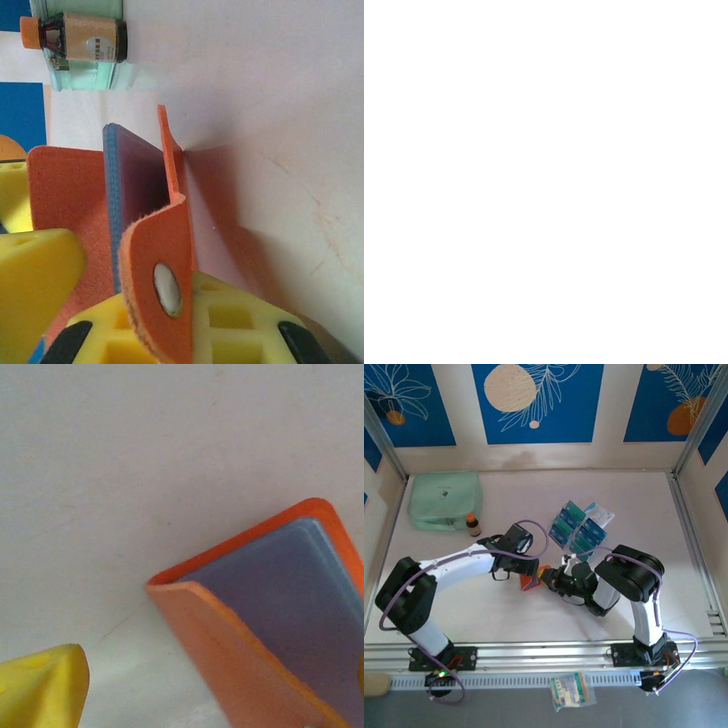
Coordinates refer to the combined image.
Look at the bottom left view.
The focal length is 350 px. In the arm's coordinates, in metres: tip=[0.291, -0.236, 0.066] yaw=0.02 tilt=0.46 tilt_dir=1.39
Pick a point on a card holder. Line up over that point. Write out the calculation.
Card holder: pixel (288, 612)
Where the gripper would land: (218, 644)
Gap right in the picture ≈ 0.022 m
Gap up in the picture ≈ 0.010 m
Picture right, in the arm's axes = (cos(yaw), sin(yaw)) = (cos(0.02), sin(0.02)) = (1.000, 0.020)
Picture up, in the arm's axes = (-sin(yaw), cos(yaw)) = (-0.020, 1.000)
Move = gap right * picture right + gap up * picture up = 0.022 * (1.000, 0.020) + 0.010 * (-0.020, 1.000) = (0.022, 0.010) m
New position = tip + move = (0.291, -0.236) + (0.022, 0.010) = (0.313, -0.226) m
Distance to move = sqrt(0.022^2 + 0.010^2) = 0.024 m
Already lined up (within 0.02 m)? 0.024 >= 0.02, so no
